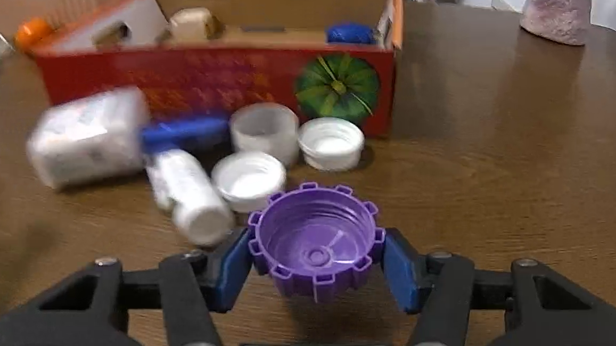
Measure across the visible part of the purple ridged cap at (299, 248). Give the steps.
Real size ~ 4.7 cm
Endpoints: (255, 265), (376, 219)
Size in pixels = sqrt((376 - 255)**2 + (265 - 219)**2) = 129 px
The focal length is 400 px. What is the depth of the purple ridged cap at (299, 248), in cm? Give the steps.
Distance from the camera = focal length * real size / size in pixels = 400 * 4.7 / 129 = 14.6 cm
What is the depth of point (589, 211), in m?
0.213
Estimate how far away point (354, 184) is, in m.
0.249
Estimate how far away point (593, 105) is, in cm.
32.6
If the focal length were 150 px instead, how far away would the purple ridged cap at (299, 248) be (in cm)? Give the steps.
Distance from the camera = focal length * real size / size in pixels = 150 * 4.7 / 129 = 5.5 cm
